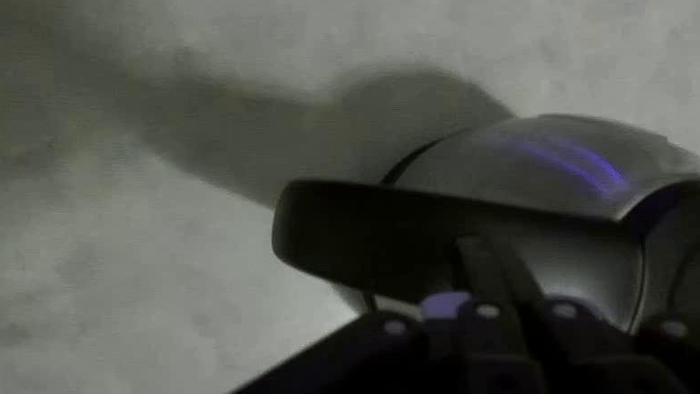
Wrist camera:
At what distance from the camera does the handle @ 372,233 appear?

~20.7 cm

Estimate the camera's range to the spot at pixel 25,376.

~39.2 cm

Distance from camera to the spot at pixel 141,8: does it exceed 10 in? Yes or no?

yes

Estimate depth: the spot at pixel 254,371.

~41.2 cm

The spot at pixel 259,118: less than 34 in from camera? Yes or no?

yes

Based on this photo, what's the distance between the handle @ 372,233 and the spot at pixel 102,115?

~25.6 cm

